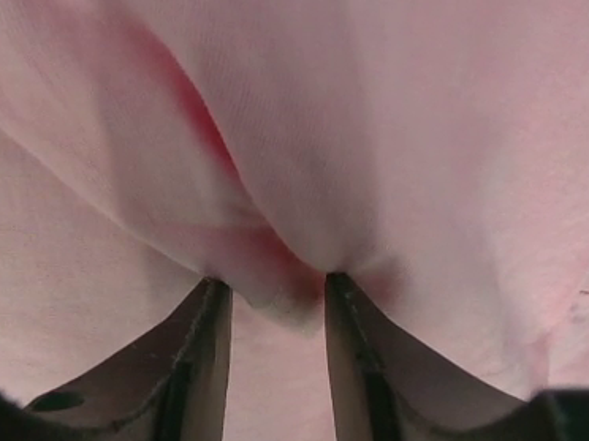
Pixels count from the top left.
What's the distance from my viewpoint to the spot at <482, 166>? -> Seen from the camera, the spot at <482, 166> lies at a depth of 14.7 cm.
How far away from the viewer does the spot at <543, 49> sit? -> Along the camera's viewing axis, the spot at <543, 49> is 13.3 cm out.
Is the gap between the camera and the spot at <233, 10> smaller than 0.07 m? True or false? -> false
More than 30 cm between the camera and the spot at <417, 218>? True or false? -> false
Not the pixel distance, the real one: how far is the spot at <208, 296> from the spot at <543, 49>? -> A string stretched from the spot at <208, 296> to the spot at <543, 49> would measure 8.8 cm.
